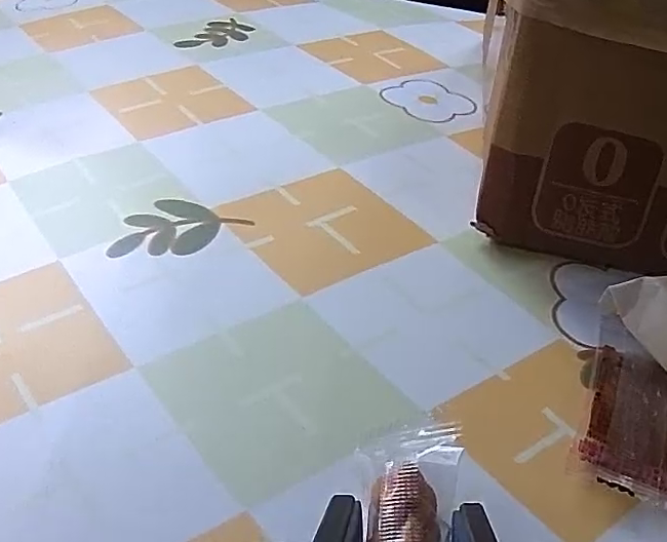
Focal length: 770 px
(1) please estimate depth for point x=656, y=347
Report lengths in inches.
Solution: 8.3
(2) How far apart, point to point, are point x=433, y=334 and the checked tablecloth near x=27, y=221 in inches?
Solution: 5.6
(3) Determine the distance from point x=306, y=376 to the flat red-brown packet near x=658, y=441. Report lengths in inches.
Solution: 3.9
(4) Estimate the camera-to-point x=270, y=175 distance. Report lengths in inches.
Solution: 11.1
